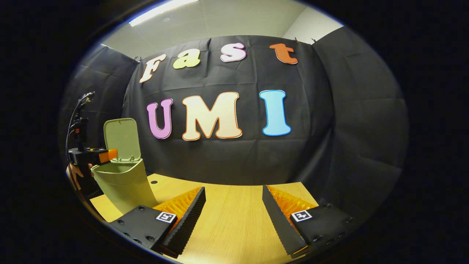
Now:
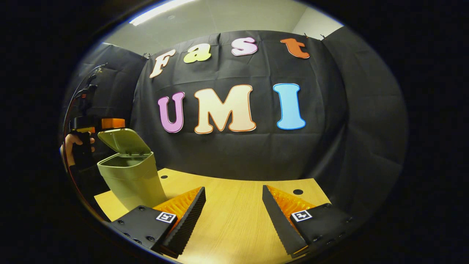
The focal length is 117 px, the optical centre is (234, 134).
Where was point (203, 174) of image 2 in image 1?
[191, 180]
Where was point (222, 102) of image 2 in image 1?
[210, 109]
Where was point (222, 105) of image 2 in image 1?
[209, 112]
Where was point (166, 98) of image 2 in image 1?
[155, 104]
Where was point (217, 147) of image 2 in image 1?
[204, 153]
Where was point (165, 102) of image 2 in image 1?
[153, 108]
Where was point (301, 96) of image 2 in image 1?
[286, 103]
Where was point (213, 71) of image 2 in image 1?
[201, 78]
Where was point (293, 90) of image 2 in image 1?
[279, 97]
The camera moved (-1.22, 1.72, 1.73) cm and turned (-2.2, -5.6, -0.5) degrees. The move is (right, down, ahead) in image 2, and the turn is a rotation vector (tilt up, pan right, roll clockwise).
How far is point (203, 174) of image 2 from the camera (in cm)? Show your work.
Same point in image 1: (191, 180)
Lens distortion: too large to triangulate
Depth ≈ 77.9 cm
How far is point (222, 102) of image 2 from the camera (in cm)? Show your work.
Same point in image 1: (210, 109)
Lens distortion: too large to triangulate
Depth ≈ 68.5 cm
